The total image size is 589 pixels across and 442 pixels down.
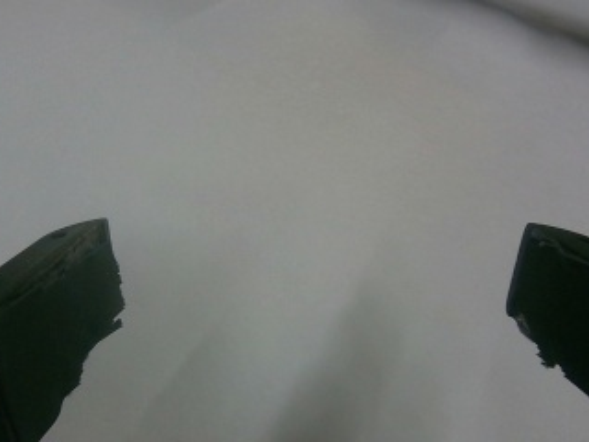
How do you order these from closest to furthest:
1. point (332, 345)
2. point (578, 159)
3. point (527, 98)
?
1. point (332, 345)
2. point (578, 159)
3. point (527, 98)

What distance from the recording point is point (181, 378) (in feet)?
0.400

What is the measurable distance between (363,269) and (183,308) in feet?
0.238

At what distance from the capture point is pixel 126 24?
233 mm

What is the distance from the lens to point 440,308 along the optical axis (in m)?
0.161

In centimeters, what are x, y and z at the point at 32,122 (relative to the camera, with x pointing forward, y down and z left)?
(17.1, -4.4, 11.6)

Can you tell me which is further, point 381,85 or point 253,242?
point 381,85

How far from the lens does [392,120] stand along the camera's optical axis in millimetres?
233

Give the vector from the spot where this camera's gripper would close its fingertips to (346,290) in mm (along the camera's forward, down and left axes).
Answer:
(42, 19, -16)

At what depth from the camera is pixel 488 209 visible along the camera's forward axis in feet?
0.670

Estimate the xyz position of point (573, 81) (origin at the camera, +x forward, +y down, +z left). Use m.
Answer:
(0.321, -0.108, -0.217)

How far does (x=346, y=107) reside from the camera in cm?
23.1

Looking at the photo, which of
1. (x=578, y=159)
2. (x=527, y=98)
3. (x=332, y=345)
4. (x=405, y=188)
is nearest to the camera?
(x=332, y=345)

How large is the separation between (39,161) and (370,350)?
0.151 m

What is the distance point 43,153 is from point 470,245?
0.626 feet

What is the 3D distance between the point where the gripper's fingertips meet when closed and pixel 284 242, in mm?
50

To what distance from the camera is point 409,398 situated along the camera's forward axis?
0.135m

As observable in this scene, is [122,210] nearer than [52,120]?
Yes

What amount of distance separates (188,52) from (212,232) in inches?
5.07

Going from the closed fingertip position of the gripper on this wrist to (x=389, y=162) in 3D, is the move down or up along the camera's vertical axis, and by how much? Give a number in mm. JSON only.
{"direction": "up", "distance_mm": 37}

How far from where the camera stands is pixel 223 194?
0.171 meters

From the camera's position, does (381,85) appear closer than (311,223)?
No

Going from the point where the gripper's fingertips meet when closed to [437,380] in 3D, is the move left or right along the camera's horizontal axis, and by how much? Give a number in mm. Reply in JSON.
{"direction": "right", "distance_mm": 46}

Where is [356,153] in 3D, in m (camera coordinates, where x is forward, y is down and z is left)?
(0.207, -0.034, -0.031)

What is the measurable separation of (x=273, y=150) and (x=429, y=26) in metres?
0.214

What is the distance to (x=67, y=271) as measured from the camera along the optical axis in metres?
0.068

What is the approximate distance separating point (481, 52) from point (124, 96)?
10.60 inches
